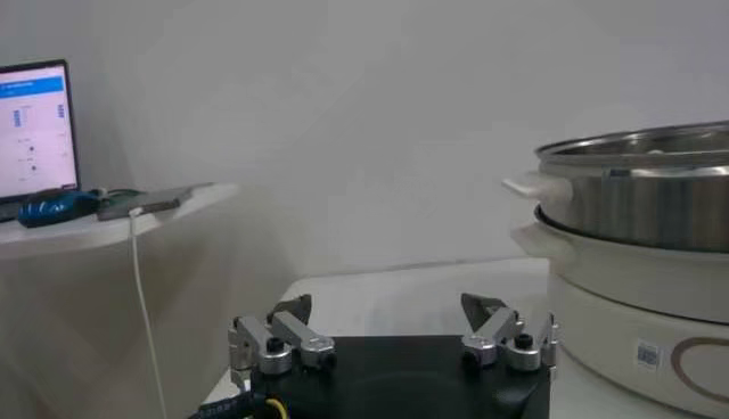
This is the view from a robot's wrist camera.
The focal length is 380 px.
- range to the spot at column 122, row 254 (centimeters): 80.7
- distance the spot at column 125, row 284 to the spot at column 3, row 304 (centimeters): 32.6
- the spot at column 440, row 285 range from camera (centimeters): 62.7
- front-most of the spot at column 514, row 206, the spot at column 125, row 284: spot at column 514, row 206
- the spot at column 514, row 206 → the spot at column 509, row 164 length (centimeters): 7.7
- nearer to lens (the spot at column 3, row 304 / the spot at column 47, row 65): spot at column 47, row 65
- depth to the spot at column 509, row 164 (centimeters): 67.0
